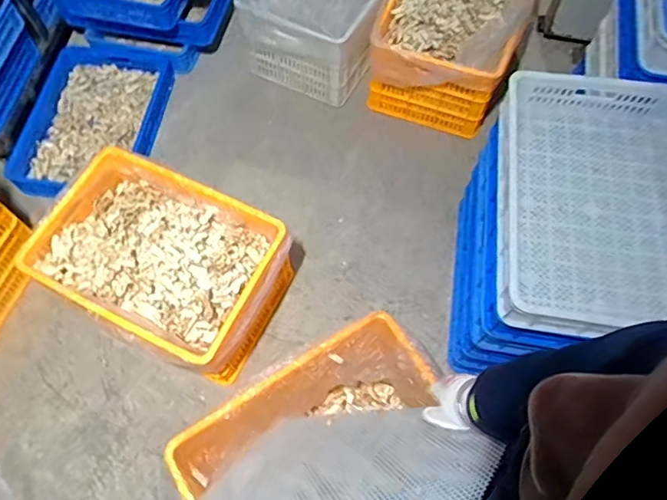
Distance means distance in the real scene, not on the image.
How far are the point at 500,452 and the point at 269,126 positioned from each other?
1.398m

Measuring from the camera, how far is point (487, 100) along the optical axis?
5.357 ft

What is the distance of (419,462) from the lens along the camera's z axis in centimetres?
72.1

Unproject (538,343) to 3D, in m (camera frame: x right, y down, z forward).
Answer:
(0.432, 0.198, 1.102)

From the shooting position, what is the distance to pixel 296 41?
5.690 ft

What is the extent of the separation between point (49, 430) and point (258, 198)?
37.89 inches

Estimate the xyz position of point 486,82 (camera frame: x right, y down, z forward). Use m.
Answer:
(0.457, -0.503, 1.563)

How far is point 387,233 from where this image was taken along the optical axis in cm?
160.3

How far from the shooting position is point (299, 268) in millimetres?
1652

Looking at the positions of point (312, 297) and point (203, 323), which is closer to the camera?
point (203, 323)

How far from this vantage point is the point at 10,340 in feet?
5.054

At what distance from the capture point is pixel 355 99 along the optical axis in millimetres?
1865

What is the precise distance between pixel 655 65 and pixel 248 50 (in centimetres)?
129.1

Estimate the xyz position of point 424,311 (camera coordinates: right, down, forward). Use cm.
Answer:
(27.5, 18.6, 156.5)

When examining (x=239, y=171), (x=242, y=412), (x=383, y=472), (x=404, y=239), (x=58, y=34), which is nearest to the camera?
(x=383, y=472)

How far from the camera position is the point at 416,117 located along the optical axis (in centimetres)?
184.1

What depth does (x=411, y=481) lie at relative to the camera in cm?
69.6

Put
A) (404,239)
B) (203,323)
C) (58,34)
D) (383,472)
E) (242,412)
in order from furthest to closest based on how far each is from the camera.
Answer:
(58,34) → (404,239) → (203,323) → (242,412) → (383,472)

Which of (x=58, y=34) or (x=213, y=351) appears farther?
(x=58, y=34)

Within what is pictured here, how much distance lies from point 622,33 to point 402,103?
731 millimetres

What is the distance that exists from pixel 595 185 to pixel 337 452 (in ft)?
2.702

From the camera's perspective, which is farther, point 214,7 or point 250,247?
point 214,7

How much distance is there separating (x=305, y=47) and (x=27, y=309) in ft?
4.040
